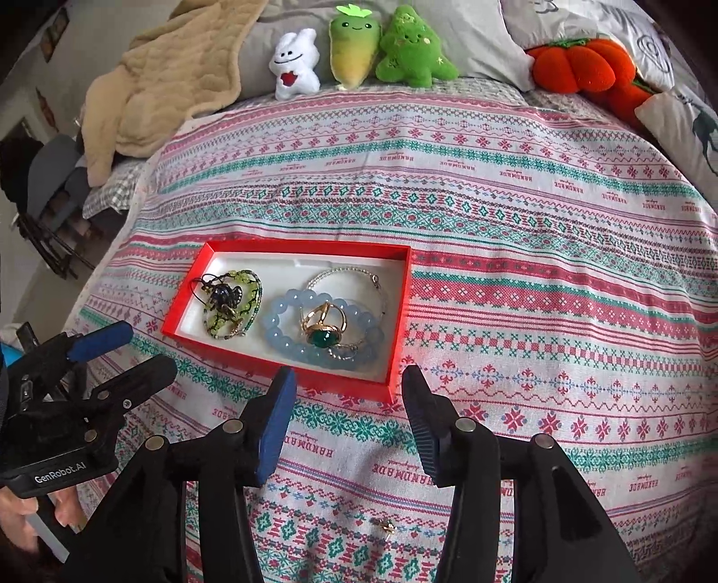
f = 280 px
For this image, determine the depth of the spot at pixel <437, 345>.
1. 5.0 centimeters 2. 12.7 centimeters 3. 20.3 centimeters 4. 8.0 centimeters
3

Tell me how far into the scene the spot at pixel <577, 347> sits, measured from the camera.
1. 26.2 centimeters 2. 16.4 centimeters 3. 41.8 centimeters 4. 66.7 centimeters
2

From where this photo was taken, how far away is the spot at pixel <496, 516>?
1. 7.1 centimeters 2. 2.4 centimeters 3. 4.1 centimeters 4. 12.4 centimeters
3

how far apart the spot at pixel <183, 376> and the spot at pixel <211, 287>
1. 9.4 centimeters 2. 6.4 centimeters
1

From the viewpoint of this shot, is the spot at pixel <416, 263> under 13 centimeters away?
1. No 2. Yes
1

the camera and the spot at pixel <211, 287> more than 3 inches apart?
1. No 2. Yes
2

